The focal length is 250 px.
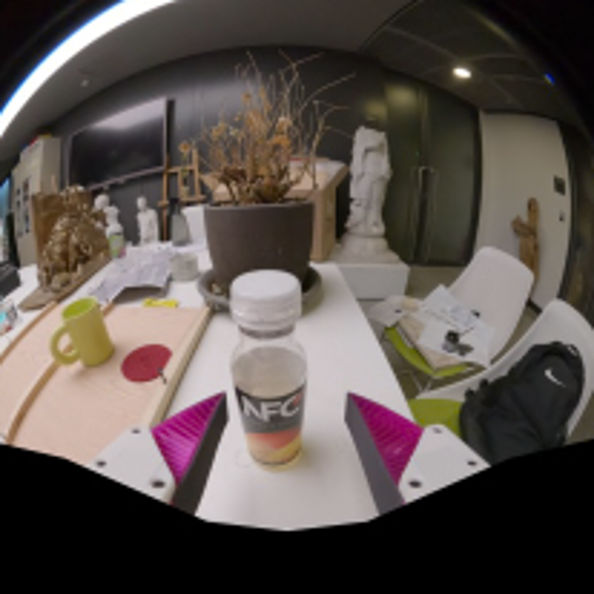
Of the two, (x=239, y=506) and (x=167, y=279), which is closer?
(x=239, y=506)

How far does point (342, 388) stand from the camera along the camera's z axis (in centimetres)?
31.1

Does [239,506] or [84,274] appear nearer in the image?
[239,506]

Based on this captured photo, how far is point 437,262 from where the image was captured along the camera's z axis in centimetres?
306.7

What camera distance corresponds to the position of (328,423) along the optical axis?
0.859 ft

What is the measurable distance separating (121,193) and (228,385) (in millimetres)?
2852

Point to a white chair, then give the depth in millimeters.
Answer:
[486,305], 863 millimeters

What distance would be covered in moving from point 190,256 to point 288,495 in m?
0.630

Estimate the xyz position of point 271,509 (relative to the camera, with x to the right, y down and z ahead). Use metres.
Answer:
(-0.021, 0.192, 0.163)

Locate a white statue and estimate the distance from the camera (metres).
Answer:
(371, 185), 1.931 metres

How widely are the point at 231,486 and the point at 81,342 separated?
312mm

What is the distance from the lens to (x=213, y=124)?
76.94 inches

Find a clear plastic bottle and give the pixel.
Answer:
[268, 365]

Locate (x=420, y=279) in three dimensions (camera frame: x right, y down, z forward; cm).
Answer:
(140.5, -20.1, 260.9)

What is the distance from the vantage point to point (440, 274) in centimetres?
285.4

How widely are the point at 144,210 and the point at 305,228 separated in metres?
2.242

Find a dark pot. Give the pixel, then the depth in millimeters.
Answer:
[259, 242], 416 millimeters

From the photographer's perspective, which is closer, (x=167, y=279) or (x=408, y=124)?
(x=167, y=279)

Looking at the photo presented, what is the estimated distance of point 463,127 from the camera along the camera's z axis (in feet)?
7.284

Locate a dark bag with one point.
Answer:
(517, 403)

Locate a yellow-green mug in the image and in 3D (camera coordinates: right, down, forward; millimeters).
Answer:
[81,334], at (-332, 56, 274)

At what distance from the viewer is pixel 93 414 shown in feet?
0.714

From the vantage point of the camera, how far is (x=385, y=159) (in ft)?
6.026
